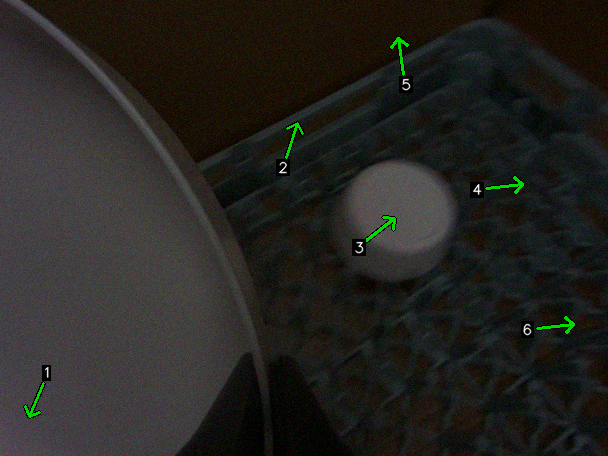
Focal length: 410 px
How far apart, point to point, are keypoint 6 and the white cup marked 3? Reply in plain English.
About 21.0 cm, straight-line.

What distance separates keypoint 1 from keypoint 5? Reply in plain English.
About 53.1 cm apart.

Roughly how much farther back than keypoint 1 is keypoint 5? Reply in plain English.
39.4 cm more distance.

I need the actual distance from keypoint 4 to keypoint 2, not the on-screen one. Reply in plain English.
They're about 26.1 cm apart.

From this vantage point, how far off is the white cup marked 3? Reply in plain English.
Somewhere near 38.6 cm.

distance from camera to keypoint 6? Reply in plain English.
It's roughly 42.3 cm from the lens.

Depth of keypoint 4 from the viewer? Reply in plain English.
Approximately 48.0 cm.

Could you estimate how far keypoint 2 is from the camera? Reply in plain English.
Keypoint 2 sits about 43.5 cm away.

